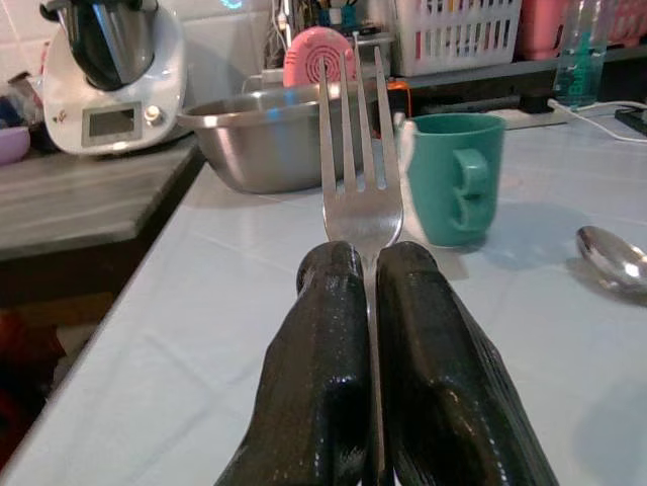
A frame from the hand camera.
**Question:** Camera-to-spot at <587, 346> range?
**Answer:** The camera is 8.1 in from the spot at <587, 346>.

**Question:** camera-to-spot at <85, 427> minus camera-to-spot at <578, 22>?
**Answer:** Depth difference is -17.9 in.

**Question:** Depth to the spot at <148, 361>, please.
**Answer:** Estimated at 9.4 in.

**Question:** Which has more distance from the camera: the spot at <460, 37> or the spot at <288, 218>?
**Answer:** I think the spot at <460, 37>.

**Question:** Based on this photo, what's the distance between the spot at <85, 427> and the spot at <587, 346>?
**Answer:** Straight line: 10.0 in.

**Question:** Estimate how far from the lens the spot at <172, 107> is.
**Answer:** The spot at <172, 107> sits about 31.1 in away.

